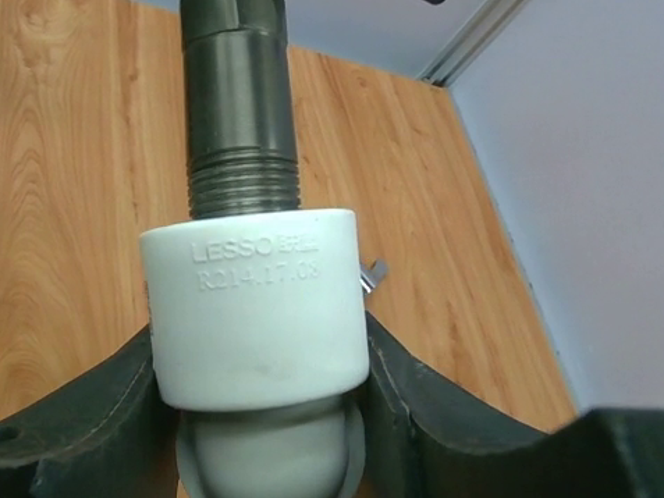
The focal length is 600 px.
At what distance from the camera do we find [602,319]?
0.670 meters

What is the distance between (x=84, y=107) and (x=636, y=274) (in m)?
0.566

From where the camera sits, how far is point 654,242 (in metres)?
0.636

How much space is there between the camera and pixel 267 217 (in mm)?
96

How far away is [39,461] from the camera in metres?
0.058

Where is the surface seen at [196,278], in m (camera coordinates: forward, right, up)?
(0.095, -0.022, -0.005)

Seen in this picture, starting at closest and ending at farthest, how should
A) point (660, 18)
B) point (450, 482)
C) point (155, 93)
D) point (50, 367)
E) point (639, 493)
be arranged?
point (639, 493), point (450, 482), point (50, 367), point (155, 93), point (660, 18)

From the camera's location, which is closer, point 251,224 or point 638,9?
point 251,224

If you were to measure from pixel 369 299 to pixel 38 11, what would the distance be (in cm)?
41.4

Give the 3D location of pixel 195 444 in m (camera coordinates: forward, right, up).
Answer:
(0.100, -0.024, -0.034)

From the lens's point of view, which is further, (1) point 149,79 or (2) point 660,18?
(2) point 660,18

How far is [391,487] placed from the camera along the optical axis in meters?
0.089

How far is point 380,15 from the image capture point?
2.575 ft

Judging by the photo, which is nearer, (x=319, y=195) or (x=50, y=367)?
(x=50, y=367)

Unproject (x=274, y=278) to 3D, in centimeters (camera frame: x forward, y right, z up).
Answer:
(9.4, -0.9, -0.5)

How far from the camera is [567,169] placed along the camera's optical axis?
2.374 ft

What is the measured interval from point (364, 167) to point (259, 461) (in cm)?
58.9

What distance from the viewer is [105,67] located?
1.776ft

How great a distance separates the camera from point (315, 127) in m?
0.661

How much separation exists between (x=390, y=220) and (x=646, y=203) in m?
0.259

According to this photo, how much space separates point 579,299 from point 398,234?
22.2 centimetres

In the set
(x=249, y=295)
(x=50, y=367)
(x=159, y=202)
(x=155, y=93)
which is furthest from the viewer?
(x=155, y=93)

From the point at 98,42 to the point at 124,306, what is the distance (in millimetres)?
279
